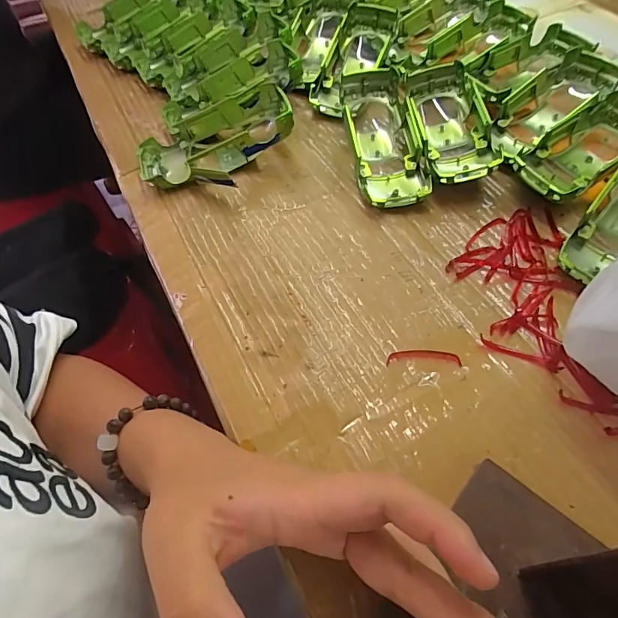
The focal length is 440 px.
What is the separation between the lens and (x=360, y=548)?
0.16 meters

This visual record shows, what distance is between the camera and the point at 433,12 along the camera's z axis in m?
0.46

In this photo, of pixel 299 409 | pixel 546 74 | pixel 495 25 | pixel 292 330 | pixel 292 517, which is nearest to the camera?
pixel 292 517

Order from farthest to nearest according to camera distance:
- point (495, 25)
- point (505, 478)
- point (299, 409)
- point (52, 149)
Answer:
point (52, 149) > point (495, 25) > point (299, 409) > point (505, 478)

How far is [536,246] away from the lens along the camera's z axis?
313 millimetres

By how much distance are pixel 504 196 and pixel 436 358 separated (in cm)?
15.9

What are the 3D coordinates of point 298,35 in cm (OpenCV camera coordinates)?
(-1.2, -29.1, 46.5)

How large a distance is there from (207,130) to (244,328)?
0.651ft

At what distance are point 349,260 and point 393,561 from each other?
200 millimetres

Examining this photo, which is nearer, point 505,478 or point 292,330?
point 505,478

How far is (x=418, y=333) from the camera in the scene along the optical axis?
0.28 meters

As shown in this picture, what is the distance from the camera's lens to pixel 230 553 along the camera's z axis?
0.524 feet

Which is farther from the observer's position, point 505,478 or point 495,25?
point 495,25

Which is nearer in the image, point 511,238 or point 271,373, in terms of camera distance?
point 271,373

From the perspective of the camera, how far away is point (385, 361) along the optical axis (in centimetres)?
27.0

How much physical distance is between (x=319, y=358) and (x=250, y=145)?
0.19m

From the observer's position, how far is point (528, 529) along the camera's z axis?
0.20 metres

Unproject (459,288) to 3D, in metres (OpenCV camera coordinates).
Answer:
(0.102, -0.014, 0.297)

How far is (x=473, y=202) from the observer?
34.2 cm

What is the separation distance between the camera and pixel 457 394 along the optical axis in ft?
0.84

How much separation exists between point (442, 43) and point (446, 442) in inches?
15.21

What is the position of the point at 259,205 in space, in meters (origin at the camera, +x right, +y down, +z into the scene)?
(-0.039, -0.082, 0.348)

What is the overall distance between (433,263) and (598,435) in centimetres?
14.1
